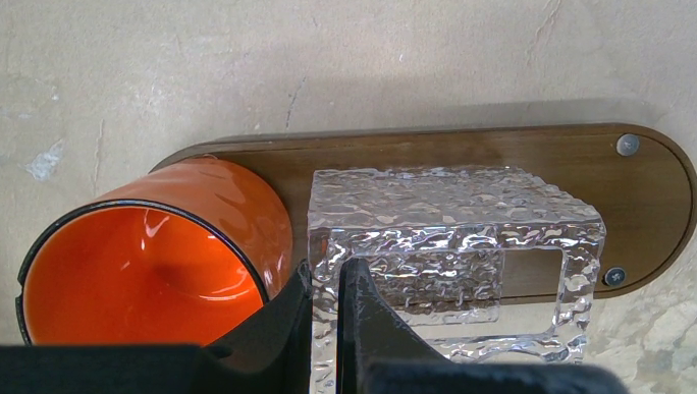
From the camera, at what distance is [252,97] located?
0.795 ft

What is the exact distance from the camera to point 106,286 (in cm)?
19.3

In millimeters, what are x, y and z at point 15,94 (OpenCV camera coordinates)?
(-181, -56, 241)

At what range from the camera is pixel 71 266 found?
0.167 meters

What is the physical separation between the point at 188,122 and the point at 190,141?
1.0cm

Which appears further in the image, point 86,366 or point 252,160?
point 252,160

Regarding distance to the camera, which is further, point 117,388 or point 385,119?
point 385,119

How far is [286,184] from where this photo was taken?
0.227m

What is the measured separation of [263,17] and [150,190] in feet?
0.408

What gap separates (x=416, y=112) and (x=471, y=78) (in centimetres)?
3.5

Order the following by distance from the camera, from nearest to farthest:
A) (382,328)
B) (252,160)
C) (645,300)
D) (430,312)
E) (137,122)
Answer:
(382,328) → (430,312) → (252,160) → (137,122) → (645,300)

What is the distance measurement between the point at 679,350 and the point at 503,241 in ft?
0.802

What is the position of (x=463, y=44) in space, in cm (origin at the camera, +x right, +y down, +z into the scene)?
(6.2, -8.3, 23.5)

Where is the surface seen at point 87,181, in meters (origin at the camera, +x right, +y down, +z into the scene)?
(-0.151, -0.009, 0.255)

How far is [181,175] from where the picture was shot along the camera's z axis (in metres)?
0.179

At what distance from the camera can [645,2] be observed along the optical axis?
229mm

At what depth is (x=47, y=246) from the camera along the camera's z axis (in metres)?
0.145

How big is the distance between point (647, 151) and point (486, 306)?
0.130m

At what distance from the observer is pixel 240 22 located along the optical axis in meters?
0.232

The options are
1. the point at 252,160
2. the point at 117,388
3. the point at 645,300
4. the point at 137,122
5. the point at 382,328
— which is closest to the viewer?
the point at 117,388

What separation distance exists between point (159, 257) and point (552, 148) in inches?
8.34

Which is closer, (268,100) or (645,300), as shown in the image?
(268,100)

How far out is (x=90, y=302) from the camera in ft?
0.593
